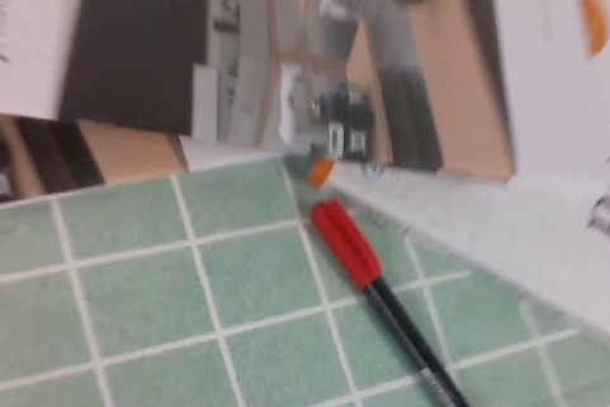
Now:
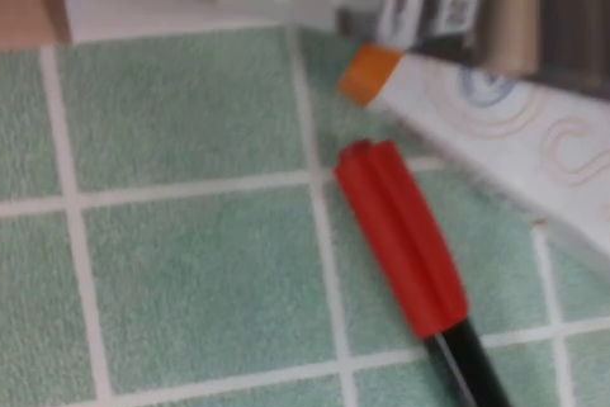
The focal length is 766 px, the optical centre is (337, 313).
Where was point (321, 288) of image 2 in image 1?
[310, 272]
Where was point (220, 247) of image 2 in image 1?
[261, 257]
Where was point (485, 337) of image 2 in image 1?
[391, 288]
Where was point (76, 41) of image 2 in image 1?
[190, 171]
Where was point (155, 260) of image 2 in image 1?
[233, 265]
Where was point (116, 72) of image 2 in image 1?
[204, 183]
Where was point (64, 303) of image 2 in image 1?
[195, 288]
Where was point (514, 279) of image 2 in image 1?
[399, 260]
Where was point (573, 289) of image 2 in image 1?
[428, 263]
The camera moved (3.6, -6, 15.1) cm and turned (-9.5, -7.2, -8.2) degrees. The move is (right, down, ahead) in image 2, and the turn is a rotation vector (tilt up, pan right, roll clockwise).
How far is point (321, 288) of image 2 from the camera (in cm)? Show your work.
Same point in image 1: (310, 272)
Lens distortion: small
Corrected for the turn = (310, 272) rotated by (9.5, 7.2, 8.2) degrees = (422, 146)
Disparity in y = 146 − 288 = -142 px
Pixels from centre = 146 − 313 = -167 px
Depth = (focal length × move down − pixels from centre × move ahead) ÷ disparity = (766 × (-6) − (-167) × 15.1) ÷ (-142) = (-4596 − (-2521.7)) ÷ (-142) = -2074.3 ÷ (-142) = 14.6 cm
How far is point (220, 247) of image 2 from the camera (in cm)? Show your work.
Same point in image 1: (261, 257)
Lens distortion: small
Corrected for the turn = (261, 257) rotated by (9.5, 7.2, 8.2) degrees = (375, 124)
Disparity in x = 375 − 220 = 155 px
Pixels from centre = 375 − 337 = 38 px
Depth = (focal length × move right − pixels from centre × move ahead) ÷ disparity = (766 × 3.6 − 38 × 15.1) ÷ 155 = (2757.6 − 573.8) ÷ 155 = 2183.8 ÷ 155 = 14.1 cm
